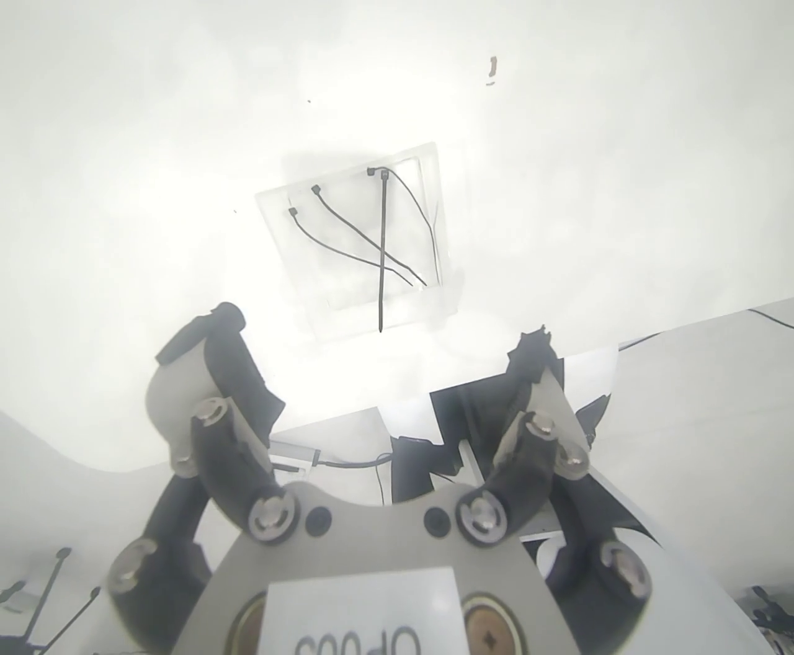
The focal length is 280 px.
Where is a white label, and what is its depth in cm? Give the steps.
Position in the image: (404, 613)
Endpoints: (265, 611), (461, 611)
Span in the image = 461 - 265 = 196 px
Physical span ≈ 3.3 cm
Distance = focal length · physical span / span in the image = 280 · 3.3 / 196 = 4.7 cm
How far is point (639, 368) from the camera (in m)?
1.092
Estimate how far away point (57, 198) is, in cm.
17.7
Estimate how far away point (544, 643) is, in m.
0.045
